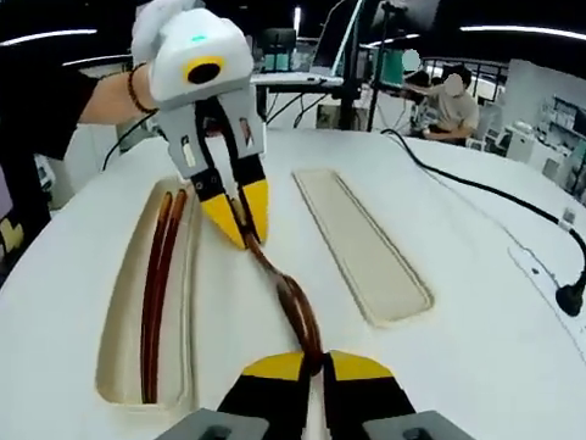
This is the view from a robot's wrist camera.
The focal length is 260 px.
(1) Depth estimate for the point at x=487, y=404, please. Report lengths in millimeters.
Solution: Its depth is about 86 millimeters.
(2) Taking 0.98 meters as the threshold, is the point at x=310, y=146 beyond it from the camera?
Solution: no
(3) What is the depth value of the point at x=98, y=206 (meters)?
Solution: Roughly 0.27 meters from the viewpoint.
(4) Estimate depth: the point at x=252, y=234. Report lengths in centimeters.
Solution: Around 21 centimeters.
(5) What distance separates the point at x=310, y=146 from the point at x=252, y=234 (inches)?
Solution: They're about 11 inches apart.
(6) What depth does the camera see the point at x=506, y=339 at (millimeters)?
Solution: 121 millimeters or so.
